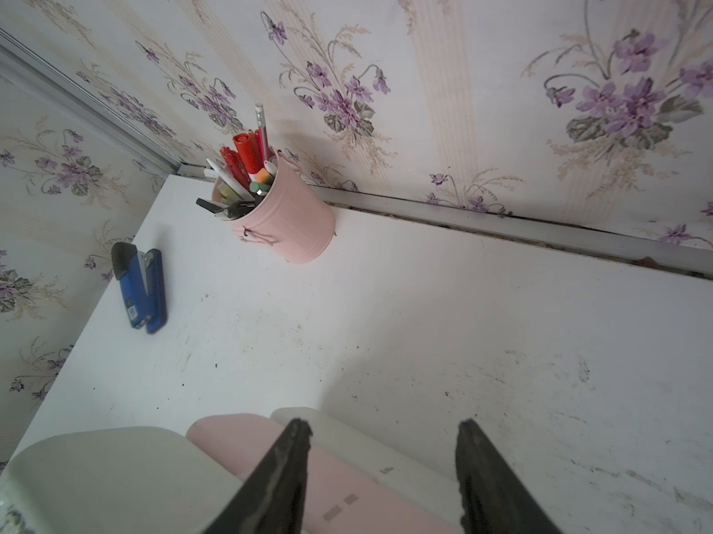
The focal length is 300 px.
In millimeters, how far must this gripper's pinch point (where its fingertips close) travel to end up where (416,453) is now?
215

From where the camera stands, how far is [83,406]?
0.511 meters

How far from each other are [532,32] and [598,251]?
193 millimetres

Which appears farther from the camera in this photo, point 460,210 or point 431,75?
point 460,210

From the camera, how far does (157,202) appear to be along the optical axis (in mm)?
629

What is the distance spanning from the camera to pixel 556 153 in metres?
0.238

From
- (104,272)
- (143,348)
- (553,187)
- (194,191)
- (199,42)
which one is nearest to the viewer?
(553,187)

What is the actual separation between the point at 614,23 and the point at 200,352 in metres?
0.517

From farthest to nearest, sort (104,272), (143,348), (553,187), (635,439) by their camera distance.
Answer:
(104,272) → (143,348) → (553,187) → (635,439)

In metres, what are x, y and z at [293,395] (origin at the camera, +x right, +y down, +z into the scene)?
(-0.070, 0.138, 0.350)

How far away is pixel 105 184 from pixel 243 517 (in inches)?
29.46

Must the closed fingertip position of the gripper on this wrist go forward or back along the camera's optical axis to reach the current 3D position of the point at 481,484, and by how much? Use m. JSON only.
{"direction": "back", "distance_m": 0.021}

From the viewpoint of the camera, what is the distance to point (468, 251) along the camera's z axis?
0.315 meters

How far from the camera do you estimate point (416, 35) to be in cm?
20.8

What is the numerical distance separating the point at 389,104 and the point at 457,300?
18.8 centimetres

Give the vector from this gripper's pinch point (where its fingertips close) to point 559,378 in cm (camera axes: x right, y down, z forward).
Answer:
(16.5, 3.8, 14.8)

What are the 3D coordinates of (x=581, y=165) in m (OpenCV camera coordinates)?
(0.188, -0.079, 0.237)

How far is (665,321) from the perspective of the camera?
224 millimetres

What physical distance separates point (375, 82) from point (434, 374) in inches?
10.07

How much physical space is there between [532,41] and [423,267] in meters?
0.205

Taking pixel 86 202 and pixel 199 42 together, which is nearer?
pixel 199 42

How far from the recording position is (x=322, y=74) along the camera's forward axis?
27.6cm

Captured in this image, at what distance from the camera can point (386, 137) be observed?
0.311 metres

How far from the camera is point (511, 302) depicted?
0.915ft

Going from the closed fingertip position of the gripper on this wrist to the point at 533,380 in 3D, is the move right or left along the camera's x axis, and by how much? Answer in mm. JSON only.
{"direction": "right", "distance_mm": 147}

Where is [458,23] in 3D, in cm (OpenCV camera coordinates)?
(6.6, -14.7, 18.9)

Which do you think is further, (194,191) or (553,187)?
(194,191)
